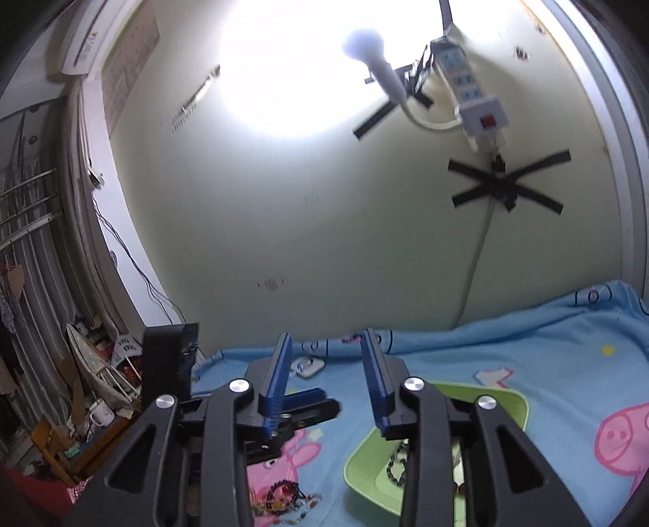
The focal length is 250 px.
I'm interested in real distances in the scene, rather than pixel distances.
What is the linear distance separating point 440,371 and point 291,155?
0.454 meters

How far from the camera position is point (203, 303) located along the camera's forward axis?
734 mm

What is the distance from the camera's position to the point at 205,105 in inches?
16.87

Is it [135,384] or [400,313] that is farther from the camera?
[135,384]

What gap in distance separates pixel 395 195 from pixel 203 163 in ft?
1.466

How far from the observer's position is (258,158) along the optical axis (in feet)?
1.441

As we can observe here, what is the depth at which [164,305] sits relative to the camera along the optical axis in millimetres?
823

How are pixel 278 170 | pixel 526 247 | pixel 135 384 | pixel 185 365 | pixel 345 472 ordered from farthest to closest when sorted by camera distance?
pixel 135 384, pixel 278 170, pixel 526 247, pixel 345 472, pixel 185 365

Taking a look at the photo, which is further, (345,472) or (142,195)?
(142,195)

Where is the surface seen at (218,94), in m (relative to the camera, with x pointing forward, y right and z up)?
(0.405, -0.242, 0.407)

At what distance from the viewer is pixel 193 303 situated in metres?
0.768

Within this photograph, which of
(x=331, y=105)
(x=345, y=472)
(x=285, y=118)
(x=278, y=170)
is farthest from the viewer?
(x=278, y=170)

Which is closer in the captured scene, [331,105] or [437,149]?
[437,149]

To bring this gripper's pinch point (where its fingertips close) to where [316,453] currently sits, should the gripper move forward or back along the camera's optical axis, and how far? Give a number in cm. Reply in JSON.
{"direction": "forward", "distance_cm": 18.3}

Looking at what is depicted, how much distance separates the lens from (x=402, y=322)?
0.461m

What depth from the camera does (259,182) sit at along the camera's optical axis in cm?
46.2

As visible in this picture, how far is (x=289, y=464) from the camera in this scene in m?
0.303

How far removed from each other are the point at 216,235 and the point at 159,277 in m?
0.459

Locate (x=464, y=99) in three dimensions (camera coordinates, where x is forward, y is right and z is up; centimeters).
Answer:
(22.8, 18.1, 23.4)

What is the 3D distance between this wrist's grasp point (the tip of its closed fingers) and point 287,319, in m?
0.475

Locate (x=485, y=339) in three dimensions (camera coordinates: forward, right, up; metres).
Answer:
(0.342, 0.261, -0.102)

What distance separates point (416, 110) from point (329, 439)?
0.521 m

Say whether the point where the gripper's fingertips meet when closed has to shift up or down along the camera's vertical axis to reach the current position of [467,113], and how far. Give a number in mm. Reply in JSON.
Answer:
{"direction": "up", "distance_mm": 235}

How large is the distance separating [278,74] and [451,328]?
22.76 inches

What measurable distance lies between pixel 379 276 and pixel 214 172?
43.0 cm

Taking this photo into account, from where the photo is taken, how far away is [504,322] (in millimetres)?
327

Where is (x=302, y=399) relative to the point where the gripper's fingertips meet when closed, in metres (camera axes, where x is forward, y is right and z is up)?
(0.073, -0.023, -0.072)
